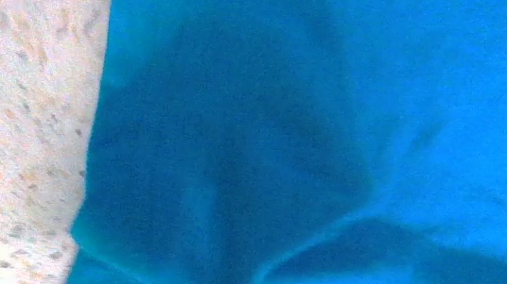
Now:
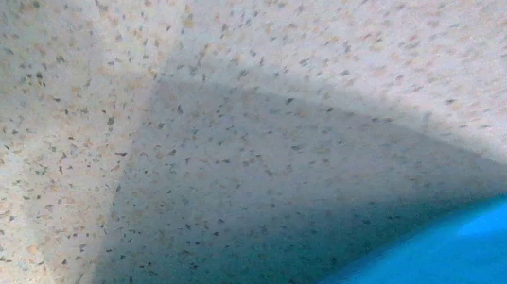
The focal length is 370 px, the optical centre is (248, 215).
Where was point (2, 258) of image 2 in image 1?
out of view
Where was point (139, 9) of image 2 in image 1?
out of view
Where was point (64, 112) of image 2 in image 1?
out of view
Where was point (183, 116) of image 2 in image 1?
out of view
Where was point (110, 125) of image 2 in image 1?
out of view
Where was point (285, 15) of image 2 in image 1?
out of view
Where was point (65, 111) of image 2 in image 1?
out of view
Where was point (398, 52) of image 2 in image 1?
out of view
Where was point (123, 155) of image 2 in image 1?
out of view
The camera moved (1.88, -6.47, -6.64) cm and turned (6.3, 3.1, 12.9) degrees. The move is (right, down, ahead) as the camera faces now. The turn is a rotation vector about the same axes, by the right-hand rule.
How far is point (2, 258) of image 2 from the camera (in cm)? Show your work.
Match in image 1: out of view, so can't triangulate
Estimated depth ≈ 16.9 cm
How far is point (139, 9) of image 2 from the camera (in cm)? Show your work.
Match in image 1: out of view, so can't triangulate
Estimated depth ≈ 17.8 cm
